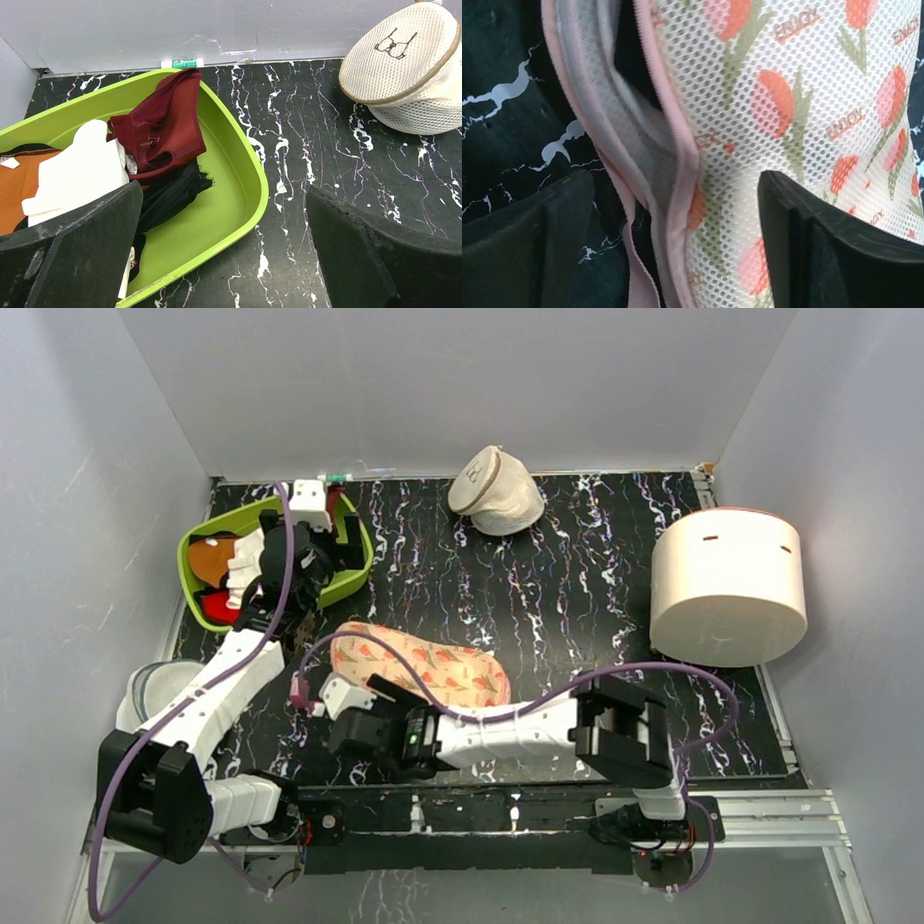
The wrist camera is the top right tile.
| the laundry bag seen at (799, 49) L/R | Right. |
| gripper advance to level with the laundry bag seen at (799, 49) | 4.3 centimetres. |
